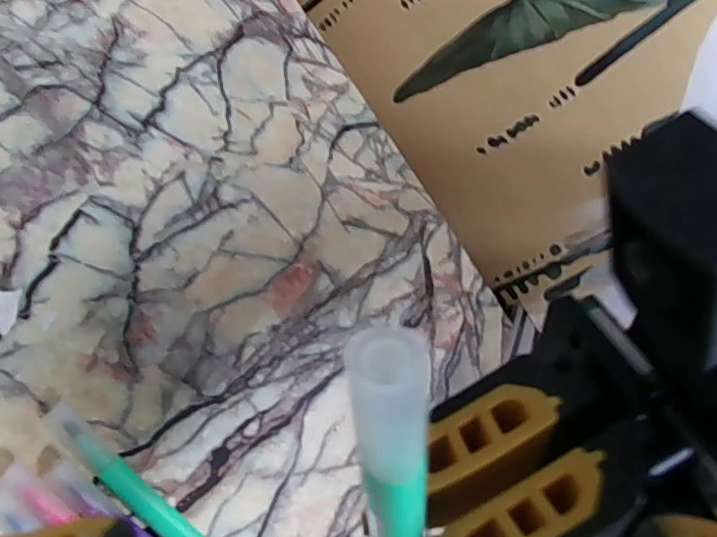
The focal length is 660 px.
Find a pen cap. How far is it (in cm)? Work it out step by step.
Position in the image: (387, 361)
Opposite edges: (352, 404), (428, 404)
Span in the image = 428 - 352 = 76 px
Actual span ≈ 1.4 cm
Distance = focal length × actual span / span in the image = 660 × 1.4 / 76 = 12.2 cm
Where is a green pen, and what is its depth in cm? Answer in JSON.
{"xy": [77, 435], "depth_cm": 25.5}
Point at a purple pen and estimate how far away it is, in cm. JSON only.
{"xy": [68, 480], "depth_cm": 24.3}
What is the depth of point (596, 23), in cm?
66.6
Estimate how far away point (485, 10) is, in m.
0.696
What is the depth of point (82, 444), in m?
0.252
